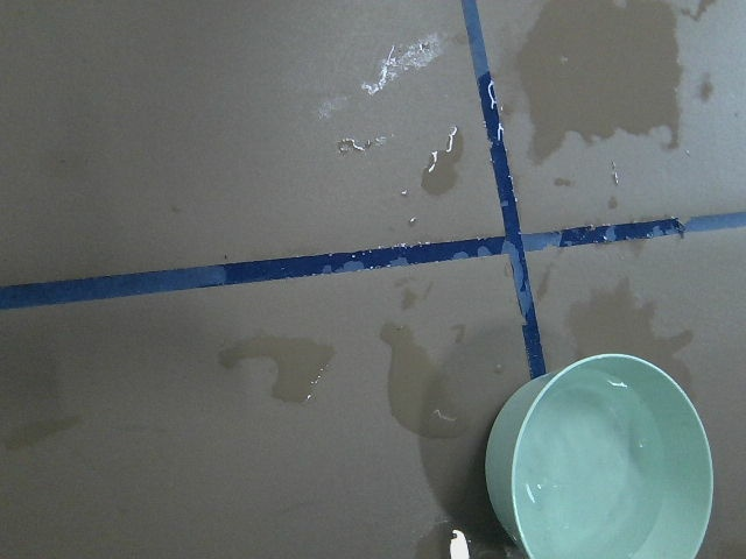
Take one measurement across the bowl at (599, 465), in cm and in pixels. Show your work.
True size ≈ 11.8 cm
Edges: (486, 456), (710, 456)
Size in the image = 710 - 486 = 224 px
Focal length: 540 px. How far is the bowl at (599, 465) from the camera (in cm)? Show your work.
Depth = focal length * true size / size in the image = 540 * 11.8 / 224 = 28.4 cm
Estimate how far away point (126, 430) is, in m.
0.236
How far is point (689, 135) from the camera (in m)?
0.362
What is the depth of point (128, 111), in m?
0.253
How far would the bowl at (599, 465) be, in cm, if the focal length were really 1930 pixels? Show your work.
Depth = focal length * true size / size in the image = 1930 * 11.8 / 224 = 101.7 cm
